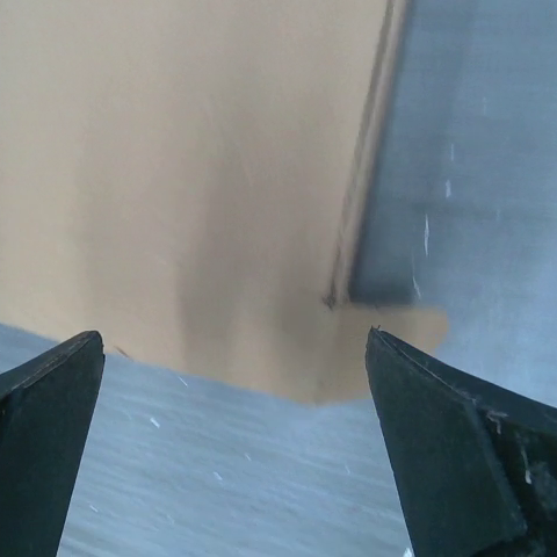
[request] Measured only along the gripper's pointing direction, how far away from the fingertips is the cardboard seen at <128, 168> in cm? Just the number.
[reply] 8.6
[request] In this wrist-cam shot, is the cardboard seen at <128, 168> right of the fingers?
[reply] no
